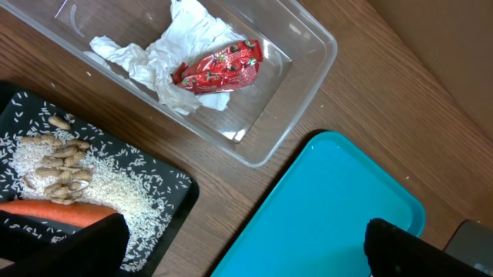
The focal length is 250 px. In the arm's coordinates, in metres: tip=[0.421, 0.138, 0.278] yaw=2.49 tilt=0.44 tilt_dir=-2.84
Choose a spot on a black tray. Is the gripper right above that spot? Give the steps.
Black tray: pixel (182, 197)
Going straight down, the gripper lands at: (196, 142)
Error right in the picture ≈ -0.022 m
Error up in the picture ≈ -0.081 m
Picture right, in the arm's axes = (cos(yaw), sin(yaw)) = (cos(2.49), sin(2.49)) = (-0.795, 0.606)
Picture up, in the arm's axes = (-sin(yaw), cos(yaw)) = (-0.606, -0.795)
Move = error right × picture right + error up × picture up = -0.022 × (-0.795, 0.606) + (-0.081) × (-0.606, -0.795) = (0.067, 0.051) m
Target = tip + move = (0.421, 0.138) + (0.067, 0.051) = (0.488, 0.189) m
Length of the move = √(0.067² + 0.051²) = 0.084 m
Lined up (within 0.02 m)? 0.084 ≥ 0.02, so no
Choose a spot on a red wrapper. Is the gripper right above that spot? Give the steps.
Red wrapper: pixel (225, 71)
Going straight down, the gripper lands at: (196, 142)
Error right in the picture ≈ 0.033 m
Error up in the picture ≈ 0.094 m
Picture right, in the arm's axes = (cos(yaw), sin(yaw)) = (cos(2.49), sin(2.49)) = (-0.795, 0.606)
Picture up, in the arm's axes = (-sin(yaw), cos(yaw)) = (-0.606, -0.795)
Move = error right × picture right + error up × picture up = 0.033 × (-0.795, 0.606) + 0.094 × (-0.606, -0.795) = (-0.083, -0.055) m
Target = tip + move = (0.421, 0.138) + (-0.083, -0.055) = (0.338, 0.083) m
Length of the move = √((-0.083)² + (-0.055)²) = 0.100 m
Lined up (within 0.02 m)? 0.100 ≥ 0.02, so no
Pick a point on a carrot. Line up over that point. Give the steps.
Carrot: pixel (79, 215)
Going straight down, the gripper lands at: (196, 142)
Error right in the picture ≈ -0.150 m
Error up in the picture ≈ -0.088 m
Picture right, in the arm's axes = (cos(yaw), sin(yaw)) = (cos(2.49), sin(2.49)) = (-0.795, 0.606)
Picture up, in the arm's axes = (-sin(yaw), cos(yaw)) = (-0.606, -0.795)
Move = error right × picture right + error up × picture up = -0.150 × (-0.795, 0.606) + (-0.088) × (-0.606, -0.795) = (0.173, -0.021) m
Target = tip + move = (0.421, 0.138) + (0.173, -0.021) = (0.594, 0.117) m
Length of the move = √(0.173² + (-0.021)²) = 0.174 m
Already lined up (within 0.02 m)? 0.174 ≥ 0.02, so no
